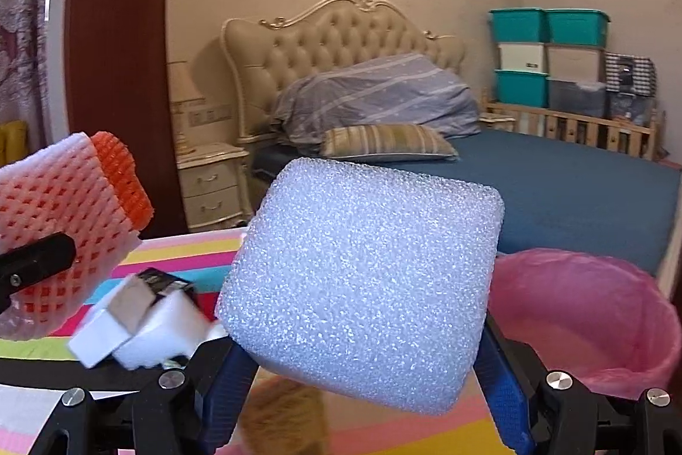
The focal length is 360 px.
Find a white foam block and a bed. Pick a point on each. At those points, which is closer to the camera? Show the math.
White foam block: at (364, 283), depth: about 8.9 cm
Bed: at (569, 195), depth: about 105.9 cm
Comparison: 8.9 < 105.9
Closer to the camera: white foam block
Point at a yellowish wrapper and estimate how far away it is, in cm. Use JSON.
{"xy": [288, 430], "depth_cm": 16.9}
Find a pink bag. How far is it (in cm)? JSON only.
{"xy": [598, 312], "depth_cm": 38.0}
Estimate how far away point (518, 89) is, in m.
3.14
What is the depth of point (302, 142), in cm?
171.4
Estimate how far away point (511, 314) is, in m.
0.41
